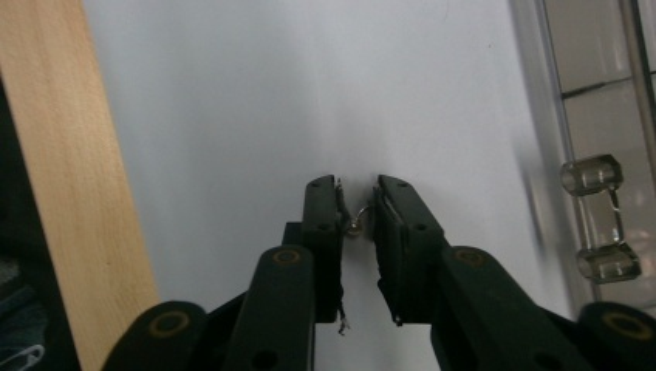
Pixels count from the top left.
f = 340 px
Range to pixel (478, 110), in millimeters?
Somewhere near 106 mm.
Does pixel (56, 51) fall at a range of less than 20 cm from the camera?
Yes.
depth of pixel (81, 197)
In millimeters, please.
About 133 mm from the camera.
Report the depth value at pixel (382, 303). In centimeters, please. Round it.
11 cm, roughly.
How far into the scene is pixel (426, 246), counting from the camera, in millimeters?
The depth is 71 mm.
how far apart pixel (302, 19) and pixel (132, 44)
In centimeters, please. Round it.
~6 cm
